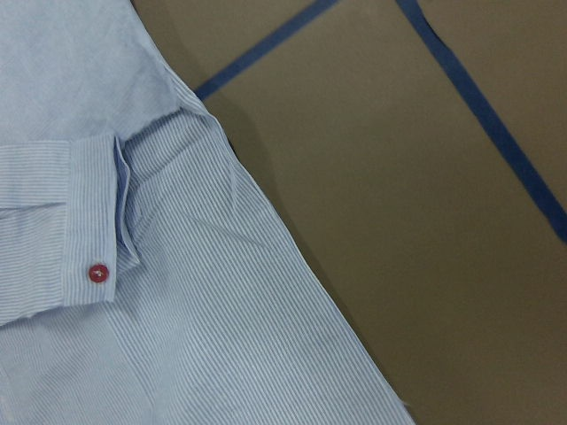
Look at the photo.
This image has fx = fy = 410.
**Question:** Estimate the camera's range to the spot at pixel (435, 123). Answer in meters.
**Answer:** The camera is 0.231m from the spot at pixel (435, 123).

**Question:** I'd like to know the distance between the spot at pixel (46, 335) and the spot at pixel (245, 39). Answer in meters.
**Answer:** Somewhere around 0.254m.

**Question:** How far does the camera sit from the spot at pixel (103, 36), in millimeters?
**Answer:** Around 284mm.

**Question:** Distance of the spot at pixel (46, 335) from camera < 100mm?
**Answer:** no

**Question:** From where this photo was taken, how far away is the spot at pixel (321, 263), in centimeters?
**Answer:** I'd estimate 24.6cm.

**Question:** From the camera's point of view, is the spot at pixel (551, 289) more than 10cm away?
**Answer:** yes

